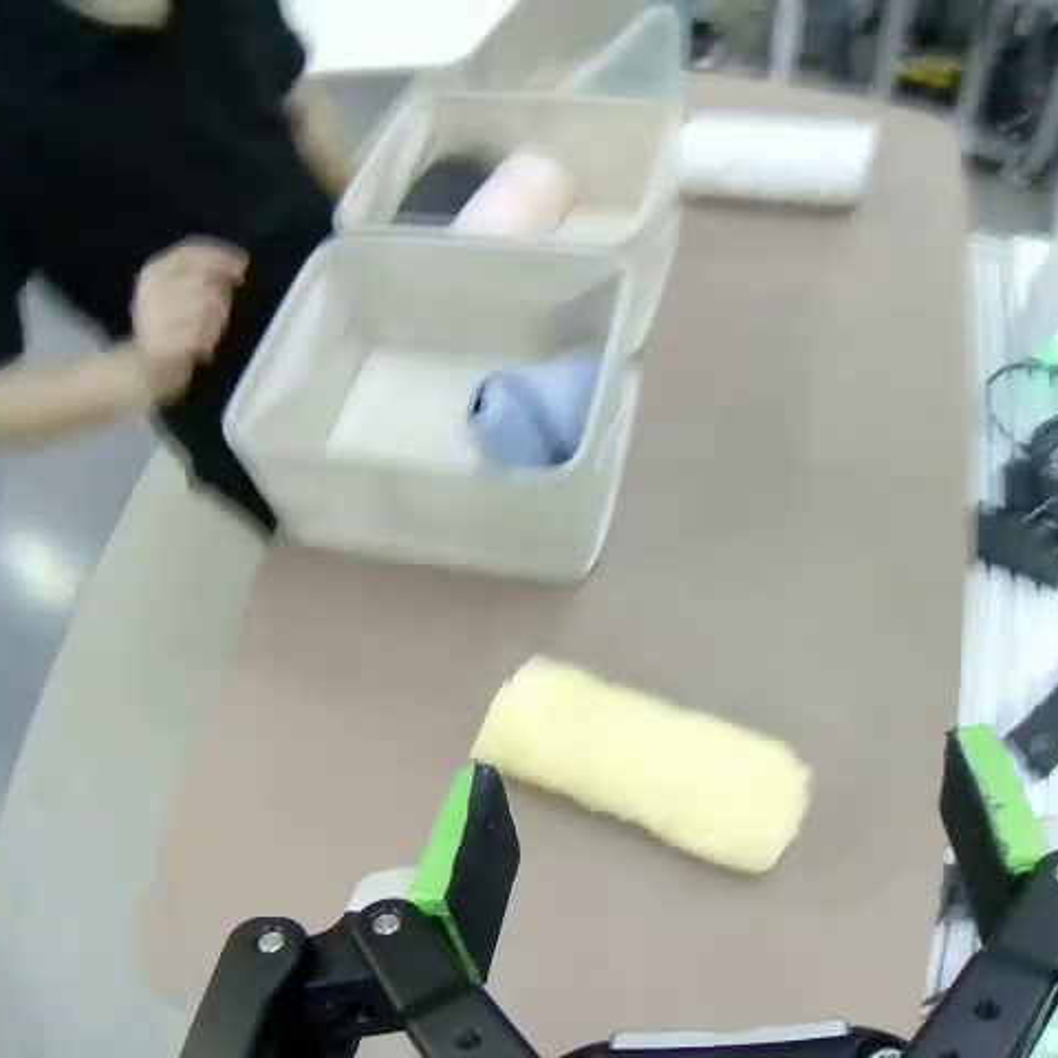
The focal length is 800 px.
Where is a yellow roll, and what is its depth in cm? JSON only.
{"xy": [715, 787], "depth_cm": 49.7}
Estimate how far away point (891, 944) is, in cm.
50.4
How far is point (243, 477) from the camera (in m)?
0.803
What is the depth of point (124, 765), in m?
1.393
